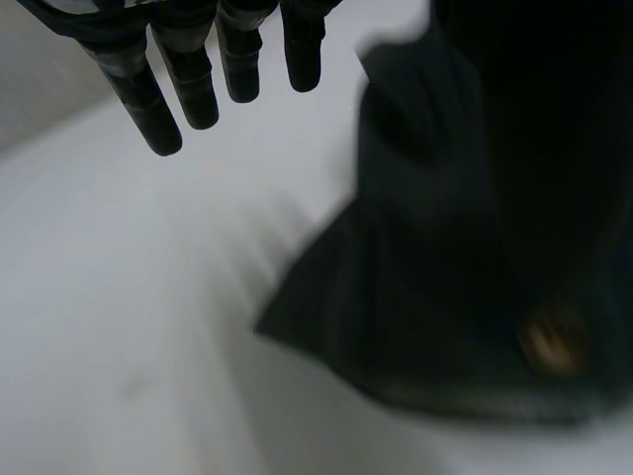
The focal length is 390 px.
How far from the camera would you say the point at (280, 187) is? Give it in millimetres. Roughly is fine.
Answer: 327 millimetres
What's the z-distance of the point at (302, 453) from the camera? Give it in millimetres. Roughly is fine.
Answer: 185 millimetres
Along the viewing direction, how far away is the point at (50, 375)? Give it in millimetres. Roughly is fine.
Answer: 262 millimetres
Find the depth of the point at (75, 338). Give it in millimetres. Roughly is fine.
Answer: 279 millimetres
